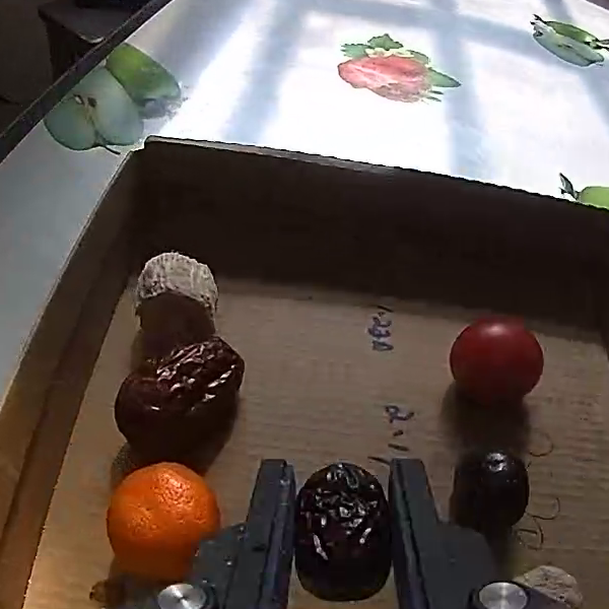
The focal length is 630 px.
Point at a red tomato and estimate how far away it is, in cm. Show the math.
Position in the image: (494, 356)
Edge pixels: (496, 317), (496, 403)
Size in pixels = 403 − 317 = 86 px
Actual size ≈ 2.8 cm
Depth = focal length × actual size ÷ size in pixels = 630 × 2.8 ÷ 86 = 20.5 cm
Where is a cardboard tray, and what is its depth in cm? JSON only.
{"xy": [320, 251], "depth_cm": 24.3}
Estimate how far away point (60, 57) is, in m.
1.030
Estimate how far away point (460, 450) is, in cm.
19.5
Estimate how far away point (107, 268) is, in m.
0.208
